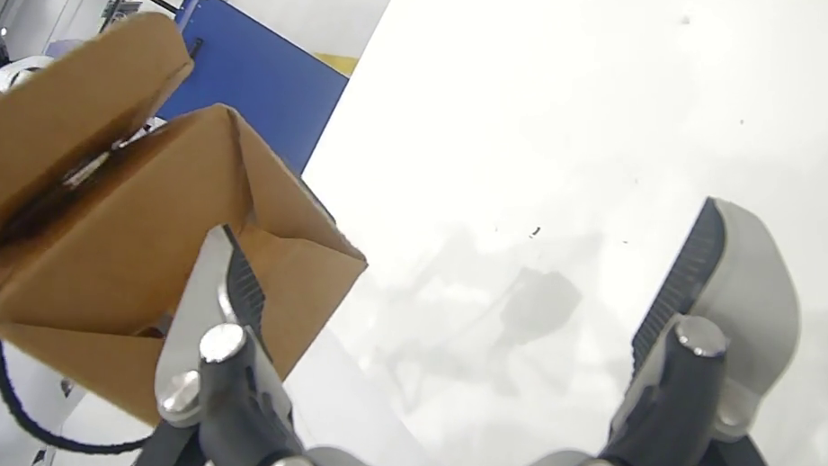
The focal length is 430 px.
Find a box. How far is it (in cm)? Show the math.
Position in the image: (86, 231)
Endpoints: (8, 340), (258, 136)
Size in the image = √((258 − 8)² + (340 − 136)²) = 323 px
Actual size ≈ 8.3 cm
Depth = focal length × actual size / size in the image = 430 × 8.3 / 323 = 11.0 cm
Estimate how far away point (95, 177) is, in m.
0.125
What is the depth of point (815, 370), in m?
0.217
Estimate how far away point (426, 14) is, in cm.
61.9
